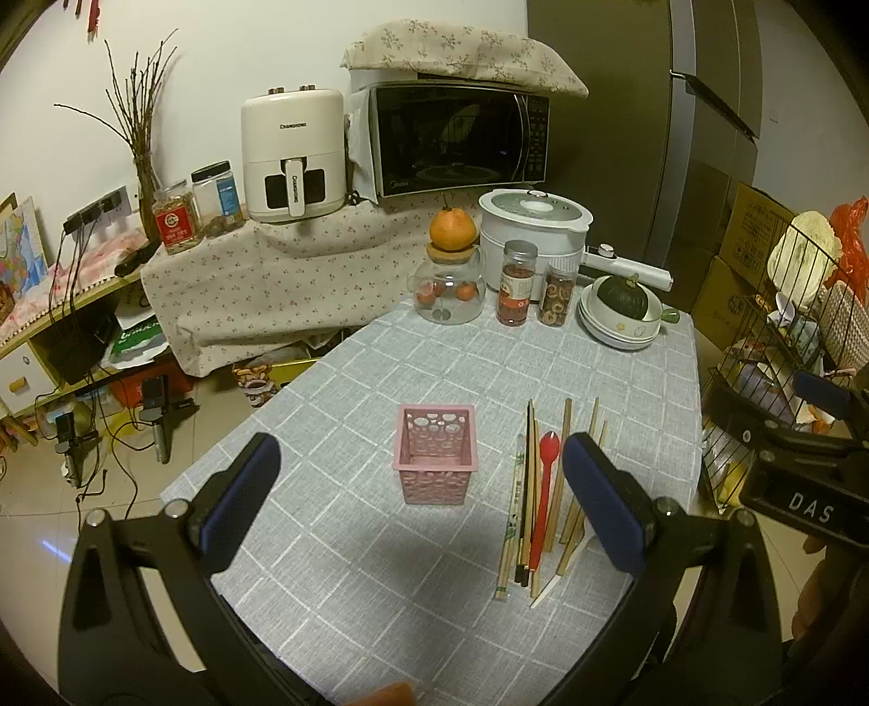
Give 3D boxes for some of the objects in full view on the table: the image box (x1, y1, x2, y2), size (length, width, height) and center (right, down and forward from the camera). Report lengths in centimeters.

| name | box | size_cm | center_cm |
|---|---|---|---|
| pink plastic basket | [393, 405, 478, 505] | [8.1, 7.8, 9.5] | [0.4, 11.7, 34.5] |

